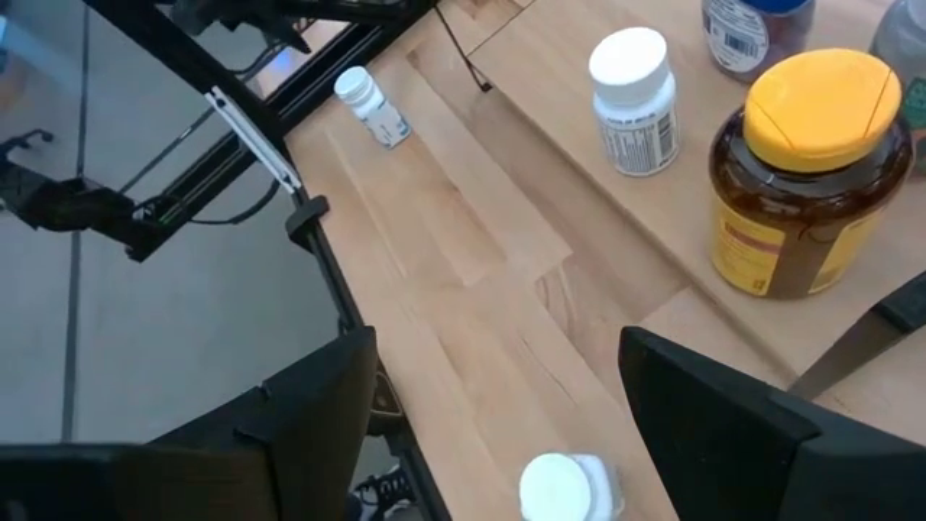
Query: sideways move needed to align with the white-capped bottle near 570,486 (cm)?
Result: right: 4.7 cm
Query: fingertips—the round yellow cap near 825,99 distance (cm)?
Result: roughly 16.1 cm
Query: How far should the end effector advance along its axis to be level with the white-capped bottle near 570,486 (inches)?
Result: roughly 3.7 in
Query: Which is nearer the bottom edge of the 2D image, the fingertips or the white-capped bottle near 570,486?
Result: the white-capped bottle near 570,486
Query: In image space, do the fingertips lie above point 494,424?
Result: yep
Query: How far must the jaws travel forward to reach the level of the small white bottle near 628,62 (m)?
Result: roughly 0.202 m
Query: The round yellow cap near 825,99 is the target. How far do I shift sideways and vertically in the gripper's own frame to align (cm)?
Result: right: 12.4 cm, up: 5.3 cm
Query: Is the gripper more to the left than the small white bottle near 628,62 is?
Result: yep
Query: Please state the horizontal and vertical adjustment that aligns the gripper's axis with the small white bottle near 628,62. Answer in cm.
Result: right: 8.7 cm, up: 7.0 cm
